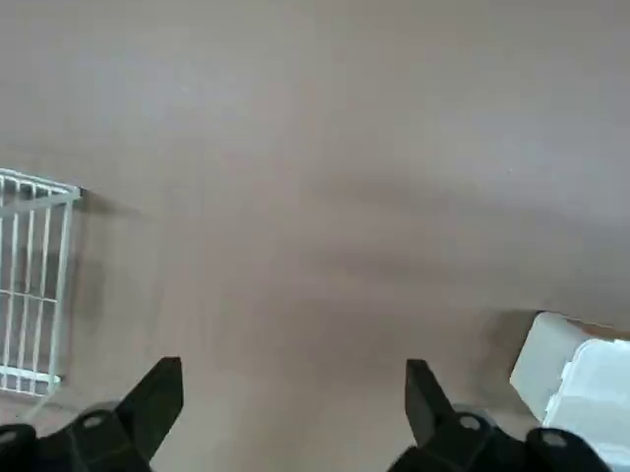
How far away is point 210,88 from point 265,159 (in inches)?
4.38

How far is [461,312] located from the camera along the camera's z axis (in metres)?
0.572

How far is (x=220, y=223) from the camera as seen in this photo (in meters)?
0.525

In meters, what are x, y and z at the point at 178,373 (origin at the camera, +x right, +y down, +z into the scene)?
(-0.052, 0.050, 0.144)

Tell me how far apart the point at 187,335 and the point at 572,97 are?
62.8cm

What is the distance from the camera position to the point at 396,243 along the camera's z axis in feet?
1.777

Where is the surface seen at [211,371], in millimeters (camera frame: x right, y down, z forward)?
(-161, 198, 581)

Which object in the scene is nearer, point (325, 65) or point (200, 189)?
point (325, 65)

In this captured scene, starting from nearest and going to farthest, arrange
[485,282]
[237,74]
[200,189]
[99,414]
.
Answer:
1. [99,414]
2. [237,74]
3. [200,189]
4. [485,282]

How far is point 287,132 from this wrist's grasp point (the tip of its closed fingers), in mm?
395

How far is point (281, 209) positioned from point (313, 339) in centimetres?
20.3

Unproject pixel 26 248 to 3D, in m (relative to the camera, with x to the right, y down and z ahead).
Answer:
(-0.401, 0.009, 0.523)

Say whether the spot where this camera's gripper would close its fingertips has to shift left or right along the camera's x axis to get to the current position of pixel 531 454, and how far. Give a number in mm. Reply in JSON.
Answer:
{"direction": "right", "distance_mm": 58}

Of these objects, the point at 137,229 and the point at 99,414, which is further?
the point at 137,229

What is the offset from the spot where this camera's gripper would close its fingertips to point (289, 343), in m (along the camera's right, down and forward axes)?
(-0.032, 0.103, 0.418)

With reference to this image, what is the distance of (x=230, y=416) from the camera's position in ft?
1.977

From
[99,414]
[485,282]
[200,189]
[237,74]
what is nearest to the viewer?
[99,414]

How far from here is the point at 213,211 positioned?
52.1 centimetres

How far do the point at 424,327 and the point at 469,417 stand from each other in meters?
0.506

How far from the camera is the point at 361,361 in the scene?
0.587 metres

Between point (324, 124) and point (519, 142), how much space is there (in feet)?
0.869

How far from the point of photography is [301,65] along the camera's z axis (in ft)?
1.572

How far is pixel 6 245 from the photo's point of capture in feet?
1.707

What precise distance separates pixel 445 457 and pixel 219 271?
49.2cm

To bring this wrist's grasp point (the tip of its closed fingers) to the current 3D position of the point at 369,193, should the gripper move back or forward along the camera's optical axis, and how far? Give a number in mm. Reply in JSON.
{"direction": "forward", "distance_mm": 366}

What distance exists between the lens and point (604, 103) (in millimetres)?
503
